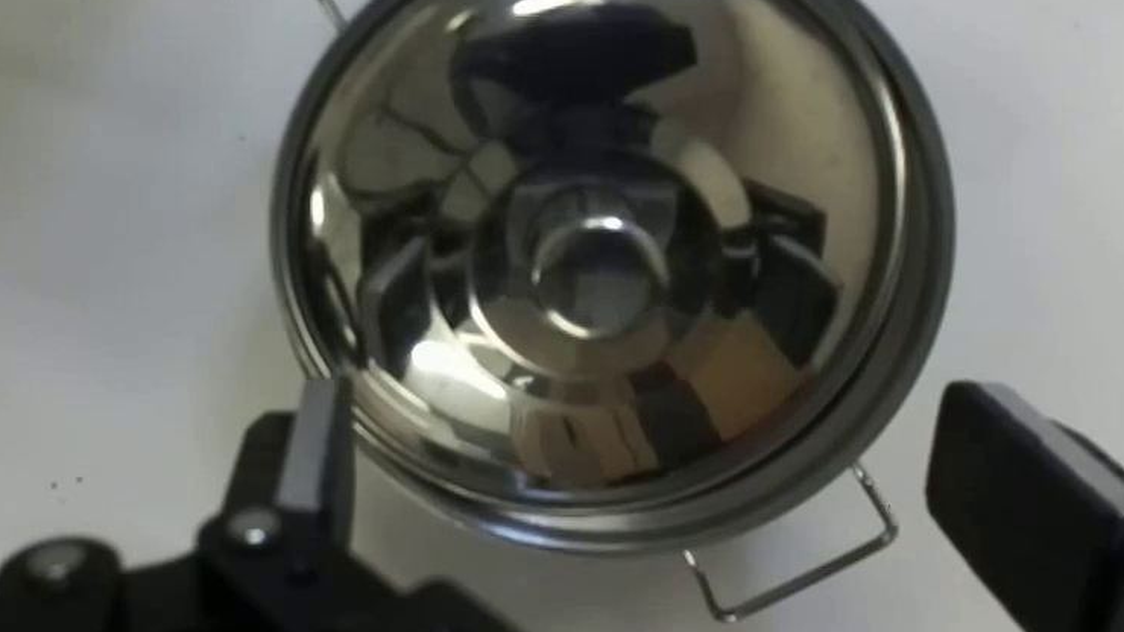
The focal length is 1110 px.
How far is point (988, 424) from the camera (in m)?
0.148
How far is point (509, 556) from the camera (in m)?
0.223
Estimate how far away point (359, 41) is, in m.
0.170
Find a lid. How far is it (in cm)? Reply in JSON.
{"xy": [594, 178], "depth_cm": 17.0}
